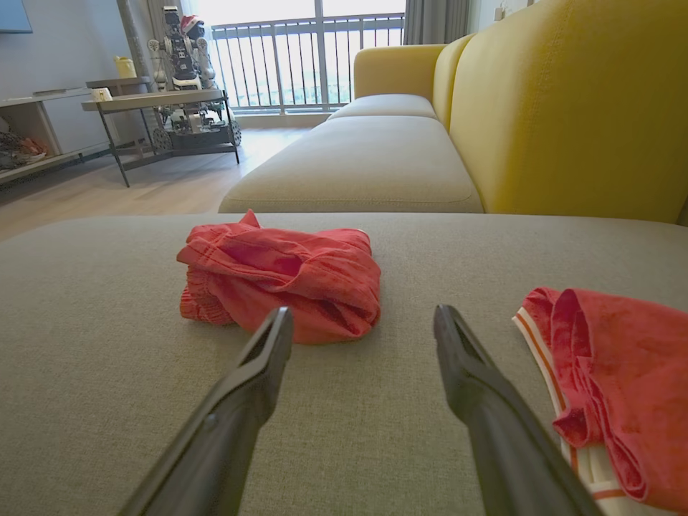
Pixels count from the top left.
Give me the range from the camera to the spot at pixel (x=468, y=89).
(A) 44.5 in (B) 80.4 in
(A) 44.5 in
What depth does the camera see the spot at pixel (x=646, y=216) at?
(A) 23.3 in (B) 38.2 in
(A) 23.3 in
From the camera, how far is the spot at pixel (x=555, y=80)?
(A) 10.7 in (B) 21.7 in (C) 5.3 in
(B) 21.7 in
How far is the spot at pixel (x=560, y=117) from me, looking through this camera?
(A) 10.4 in (B) 22.3 in
(B) 22.3 in
